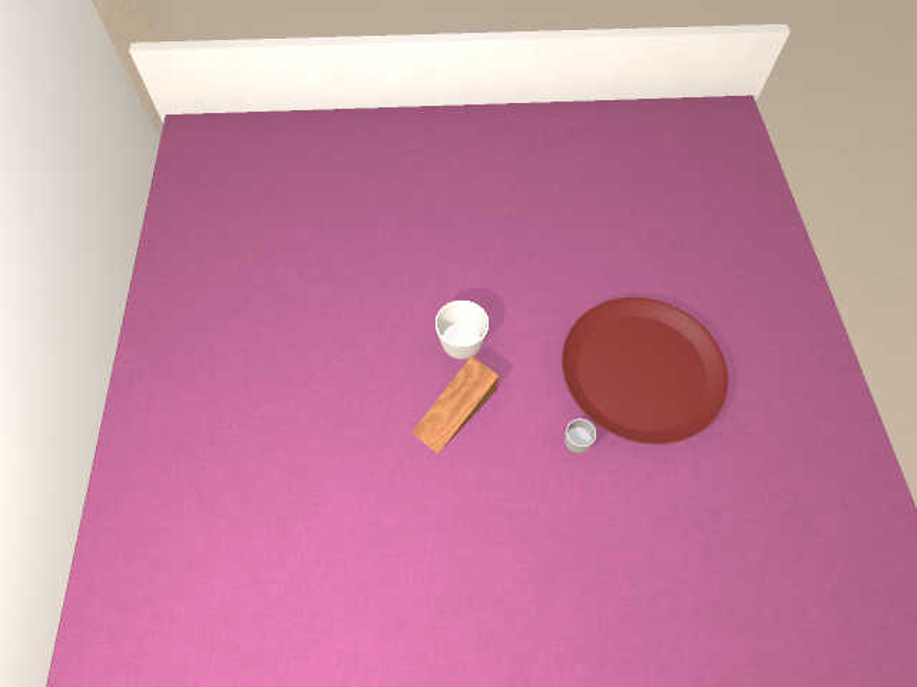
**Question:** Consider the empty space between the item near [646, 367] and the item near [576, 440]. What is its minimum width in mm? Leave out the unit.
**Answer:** 8

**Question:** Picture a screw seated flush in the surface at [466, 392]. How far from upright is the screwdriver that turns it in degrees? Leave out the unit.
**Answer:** 20

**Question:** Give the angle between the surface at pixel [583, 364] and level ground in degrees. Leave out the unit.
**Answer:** 2

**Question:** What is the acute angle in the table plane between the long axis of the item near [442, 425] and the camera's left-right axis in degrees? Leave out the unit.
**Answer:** 49

